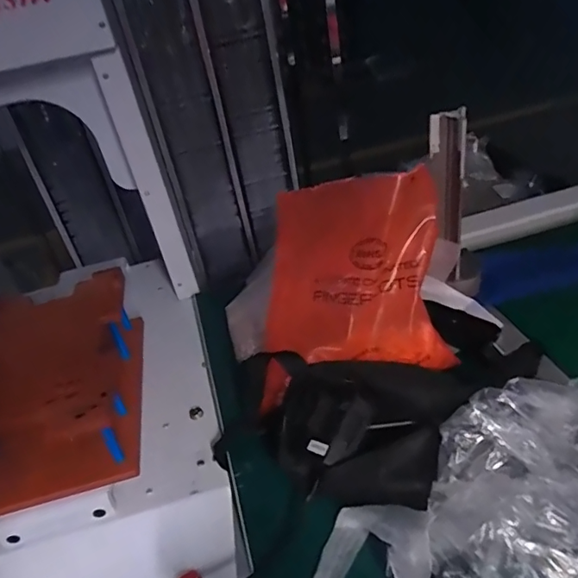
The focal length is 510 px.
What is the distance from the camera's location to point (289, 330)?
2.148ft

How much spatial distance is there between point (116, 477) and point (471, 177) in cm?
106.8

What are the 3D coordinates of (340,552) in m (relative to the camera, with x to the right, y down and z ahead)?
(0.046, 0.236, 0.461)

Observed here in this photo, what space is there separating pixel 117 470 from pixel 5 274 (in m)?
0.50

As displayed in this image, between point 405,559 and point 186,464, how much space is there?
27.0 cm

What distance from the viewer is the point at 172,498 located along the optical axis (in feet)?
1.82

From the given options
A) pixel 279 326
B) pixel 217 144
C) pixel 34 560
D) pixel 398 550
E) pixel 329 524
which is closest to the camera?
pixel 398 550

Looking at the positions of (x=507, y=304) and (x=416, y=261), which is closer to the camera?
(x=416, y=261)

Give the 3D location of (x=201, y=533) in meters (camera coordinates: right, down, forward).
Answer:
(-0.093, 0.259, 0.544)

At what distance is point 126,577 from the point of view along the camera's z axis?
0.53m

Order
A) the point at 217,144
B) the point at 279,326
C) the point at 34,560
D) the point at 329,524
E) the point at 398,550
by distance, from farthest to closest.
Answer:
1. the point at 217,144
2. the point at 279,326
3. the point at 34,560
4. the point at 329,524
5. the point at 398,550

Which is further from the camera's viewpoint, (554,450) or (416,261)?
(416,261)

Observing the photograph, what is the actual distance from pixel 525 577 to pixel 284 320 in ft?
1.22

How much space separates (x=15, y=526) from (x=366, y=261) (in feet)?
1.49

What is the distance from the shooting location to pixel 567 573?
37.3cm

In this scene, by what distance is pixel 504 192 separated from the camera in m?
1.16

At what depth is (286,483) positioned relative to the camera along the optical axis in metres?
0.51

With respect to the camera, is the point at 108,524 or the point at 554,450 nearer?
the point at 554,450

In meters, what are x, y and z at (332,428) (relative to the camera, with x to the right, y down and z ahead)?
(0.042, 0.134, 0.496)

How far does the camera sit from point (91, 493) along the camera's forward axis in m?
0.53

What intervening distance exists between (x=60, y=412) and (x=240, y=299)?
1.024 feet

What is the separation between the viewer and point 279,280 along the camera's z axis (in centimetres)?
64.0

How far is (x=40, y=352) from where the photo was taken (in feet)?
2.22
